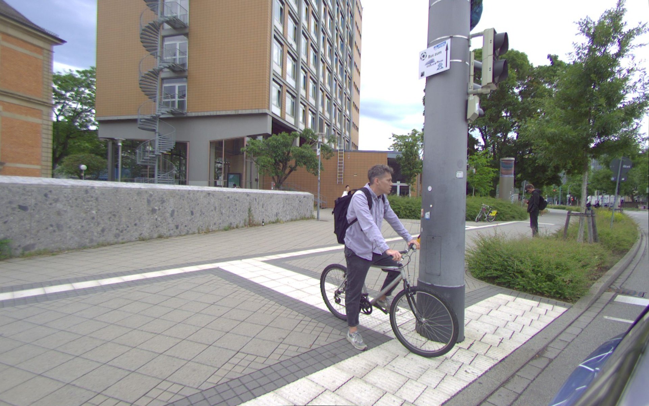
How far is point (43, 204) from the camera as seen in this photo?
21.1 feet

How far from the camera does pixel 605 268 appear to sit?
7220mm

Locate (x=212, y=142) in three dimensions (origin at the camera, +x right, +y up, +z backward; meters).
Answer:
(-9.42, 4.79, -29.39)

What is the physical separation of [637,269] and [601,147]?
3202 mm

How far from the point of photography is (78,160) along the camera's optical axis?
102ft

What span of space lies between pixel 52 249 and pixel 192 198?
3.72 m

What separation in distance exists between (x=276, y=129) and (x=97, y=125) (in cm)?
1718

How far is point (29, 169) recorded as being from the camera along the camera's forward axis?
21539mm

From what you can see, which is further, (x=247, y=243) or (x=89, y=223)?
(x=247, y=243)

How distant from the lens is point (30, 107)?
70.4 feet

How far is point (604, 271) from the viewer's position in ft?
22.7

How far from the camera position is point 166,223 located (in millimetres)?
9022

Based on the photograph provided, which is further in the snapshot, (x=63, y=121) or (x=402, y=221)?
(x=63, y=121)

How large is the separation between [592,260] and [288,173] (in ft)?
73.1

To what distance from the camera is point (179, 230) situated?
9437 millimetres

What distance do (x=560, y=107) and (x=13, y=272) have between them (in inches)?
542

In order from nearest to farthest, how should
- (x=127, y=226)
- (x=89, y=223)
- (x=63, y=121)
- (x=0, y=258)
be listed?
(x=0, y=258) → (x=89, y=223) → (x=127, y=226) → (x=63, y=121)

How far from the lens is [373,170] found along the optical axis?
325 cm

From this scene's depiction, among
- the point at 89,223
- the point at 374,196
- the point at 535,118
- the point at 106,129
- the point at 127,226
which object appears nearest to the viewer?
the point at 374,196

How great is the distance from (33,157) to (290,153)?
674 inches

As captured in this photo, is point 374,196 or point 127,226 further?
point 127,226

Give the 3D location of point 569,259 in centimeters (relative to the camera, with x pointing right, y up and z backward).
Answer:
(403, -94, -542)

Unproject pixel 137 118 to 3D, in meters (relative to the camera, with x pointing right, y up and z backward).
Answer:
(-14.72, 6.26, -26.96)
